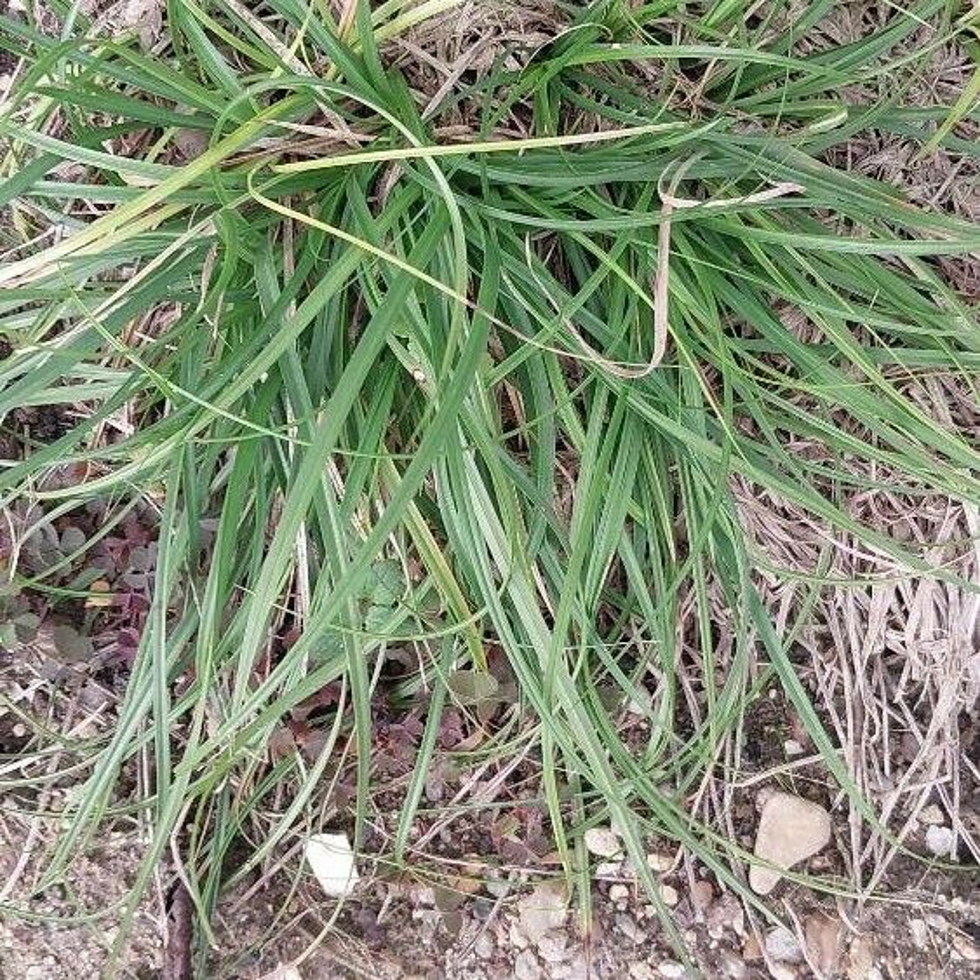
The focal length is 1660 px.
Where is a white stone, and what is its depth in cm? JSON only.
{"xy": [787, 838], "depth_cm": 67.9}
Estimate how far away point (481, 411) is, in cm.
61.0
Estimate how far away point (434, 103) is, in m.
0.620
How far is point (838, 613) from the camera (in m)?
0.684
